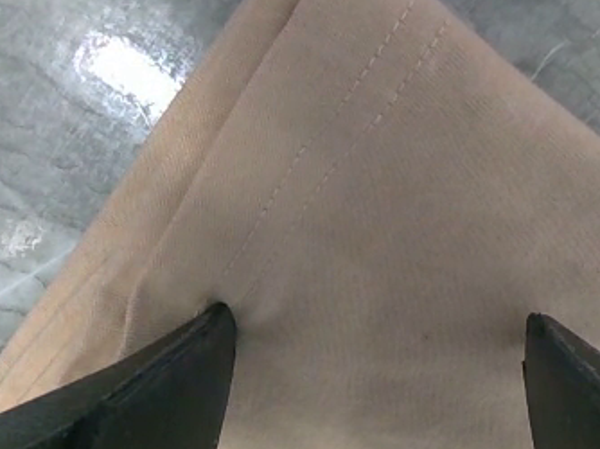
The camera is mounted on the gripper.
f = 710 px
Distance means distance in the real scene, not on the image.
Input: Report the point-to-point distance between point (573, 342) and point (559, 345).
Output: It's about 0.2 inches.
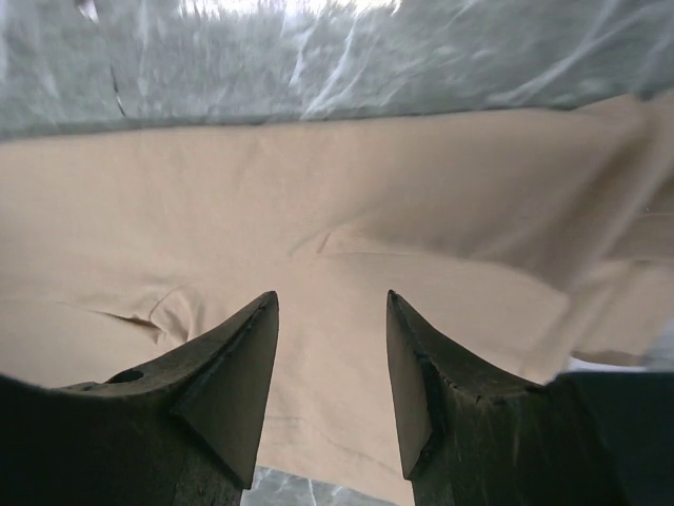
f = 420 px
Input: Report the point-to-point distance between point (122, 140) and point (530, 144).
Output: It's about 7.1 inches.
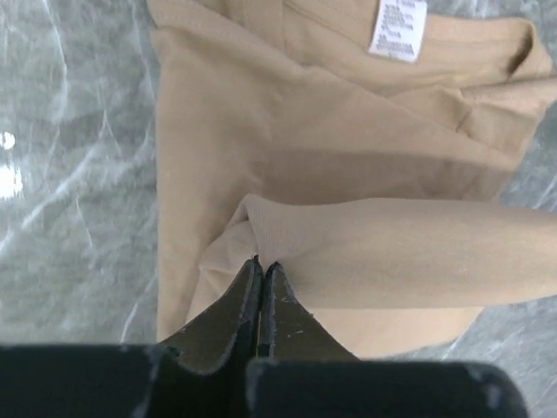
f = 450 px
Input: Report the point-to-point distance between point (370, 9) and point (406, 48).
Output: It's about 1.2 inches.
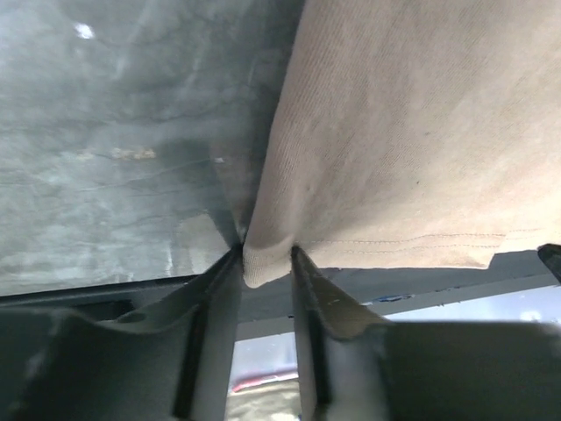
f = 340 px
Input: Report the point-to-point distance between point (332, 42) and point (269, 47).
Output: It's about 0.5 inches.
